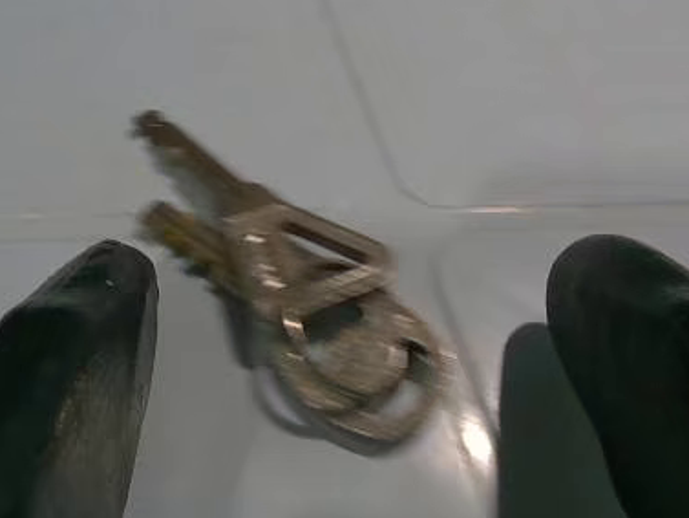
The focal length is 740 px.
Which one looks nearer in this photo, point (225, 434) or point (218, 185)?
point (225, 434)

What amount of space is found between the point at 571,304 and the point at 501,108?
0.058 m

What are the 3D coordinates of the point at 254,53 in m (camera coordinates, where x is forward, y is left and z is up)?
(0.148, 0.018, 0.042)

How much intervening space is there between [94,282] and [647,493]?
0.068 m

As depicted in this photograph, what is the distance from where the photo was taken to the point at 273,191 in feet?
0.414

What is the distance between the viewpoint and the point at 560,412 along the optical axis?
0.351ft

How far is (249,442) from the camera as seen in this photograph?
10.0 centimetres

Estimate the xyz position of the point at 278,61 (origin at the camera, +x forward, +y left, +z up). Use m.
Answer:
(0.148, 0.013, 0.040)

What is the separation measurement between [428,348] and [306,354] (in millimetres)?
19

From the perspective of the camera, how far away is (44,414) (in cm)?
6.3

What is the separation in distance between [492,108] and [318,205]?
0.044 m

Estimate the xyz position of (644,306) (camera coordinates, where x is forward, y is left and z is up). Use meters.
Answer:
(0.081, -0.032, -0.005)

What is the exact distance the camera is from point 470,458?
0.333 feet

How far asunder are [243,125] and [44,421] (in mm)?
83

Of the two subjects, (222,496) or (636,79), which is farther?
(636,79)

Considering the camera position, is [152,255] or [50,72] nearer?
[152,255]

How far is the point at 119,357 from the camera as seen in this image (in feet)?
0.276

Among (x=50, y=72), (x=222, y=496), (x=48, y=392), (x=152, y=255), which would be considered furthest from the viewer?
(x=50, y=72)

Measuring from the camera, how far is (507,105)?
147 mm

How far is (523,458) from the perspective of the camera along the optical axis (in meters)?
0.102

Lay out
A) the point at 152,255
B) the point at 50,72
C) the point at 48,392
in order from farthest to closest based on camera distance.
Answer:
the point at 50,72 > the point at 152,255 > the point at 48,392

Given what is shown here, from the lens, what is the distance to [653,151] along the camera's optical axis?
0.143m
